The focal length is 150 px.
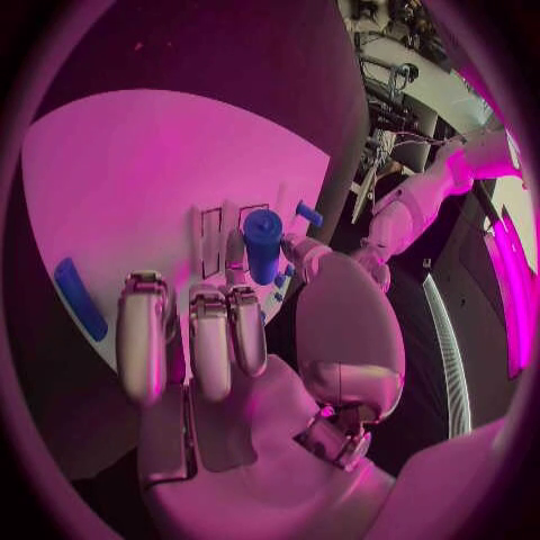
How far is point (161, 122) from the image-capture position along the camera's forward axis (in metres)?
0.061

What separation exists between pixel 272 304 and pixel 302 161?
27.1 cm

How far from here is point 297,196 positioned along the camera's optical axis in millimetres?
229

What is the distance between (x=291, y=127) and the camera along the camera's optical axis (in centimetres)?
14.9

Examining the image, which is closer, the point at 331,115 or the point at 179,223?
the point at 179,223

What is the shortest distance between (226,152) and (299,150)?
0.120m

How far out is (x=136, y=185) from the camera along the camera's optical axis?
6.6 cm

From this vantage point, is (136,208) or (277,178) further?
(277,178)

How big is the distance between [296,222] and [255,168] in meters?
0.142

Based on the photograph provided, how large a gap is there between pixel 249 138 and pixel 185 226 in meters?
0.083

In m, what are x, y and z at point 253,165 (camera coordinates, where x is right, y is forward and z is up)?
(-0.012, 0.136, 0.082)

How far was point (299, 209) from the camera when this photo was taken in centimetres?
23.0

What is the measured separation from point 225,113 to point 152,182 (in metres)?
0.067

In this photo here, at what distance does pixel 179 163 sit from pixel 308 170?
0.667ft

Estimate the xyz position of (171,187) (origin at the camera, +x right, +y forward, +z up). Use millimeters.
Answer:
(-65, 86, 45)

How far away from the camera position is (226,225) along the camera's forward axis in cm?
13.0

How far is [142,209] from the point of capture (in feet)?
0.248

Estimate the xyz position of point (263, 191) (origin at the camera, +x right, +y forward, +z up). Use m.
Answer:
(-0.003, 0.164, 0.071)

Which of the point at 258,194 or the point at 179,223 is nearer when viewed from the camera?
the point at 179,223

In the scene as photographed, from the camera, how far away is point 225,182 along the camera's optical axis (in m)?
0.120

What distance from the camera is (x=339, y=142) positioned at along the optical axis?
273mm

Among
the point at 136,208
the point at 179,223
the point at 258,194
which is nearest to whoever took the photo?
the point at 136,208

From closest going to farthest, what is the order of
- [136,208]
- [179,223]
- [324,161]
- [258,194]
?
[136,208], [179,223], [258,194], [324,161]
